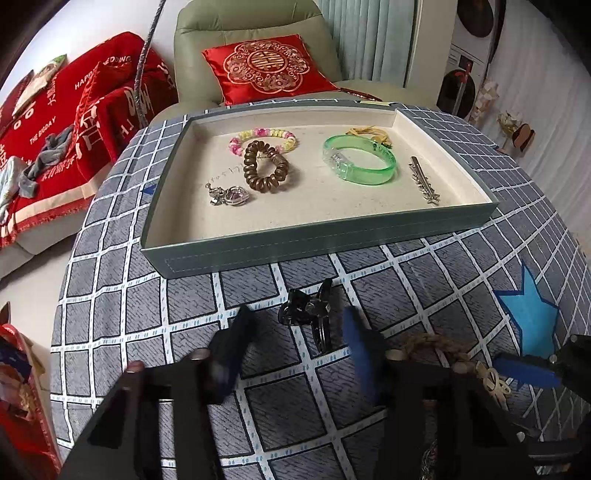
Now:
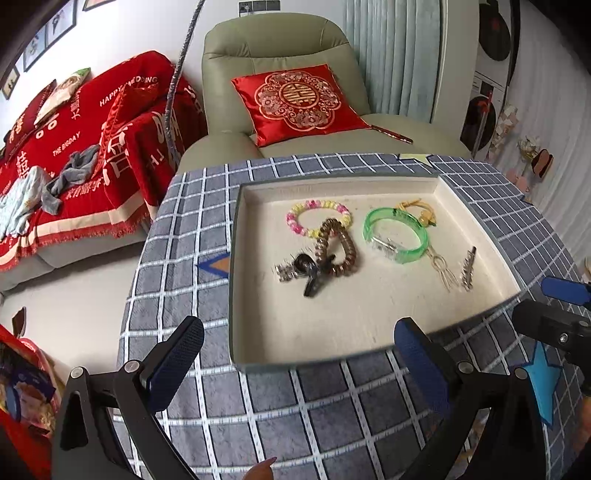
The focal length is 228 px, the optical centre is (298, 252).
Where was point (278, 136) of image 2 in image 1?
[244, 99]
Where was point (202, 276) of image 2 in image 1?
[145, 199]
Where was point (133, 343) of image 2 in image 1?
[75, 268]
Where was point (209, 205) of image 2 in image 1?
[163, 146]
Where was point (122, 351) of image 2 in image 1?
[65, 279]
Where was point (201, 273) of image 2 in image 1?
[145, 197]
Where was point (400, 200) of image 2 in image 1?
[352, 127]
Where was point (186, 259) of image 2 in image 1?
[133, 188]
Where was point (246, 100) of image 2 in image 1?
[215, 69]
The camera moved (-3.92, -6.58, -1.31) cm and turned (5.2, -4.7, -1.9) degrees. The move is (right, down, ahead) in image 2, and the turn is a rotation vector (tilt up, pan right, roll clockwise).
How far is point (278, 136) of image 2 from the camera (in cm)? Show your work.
Match in image 1: (244, 99)
Lens distortion: too large to triangulate
Depth by eye ~ 66.5 cm
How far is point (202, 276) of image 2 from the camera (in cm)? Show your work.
Match in image 1: (145, 199)
Lens distortion: too large to triangulate
Depth by eye ~ 21.8 cm
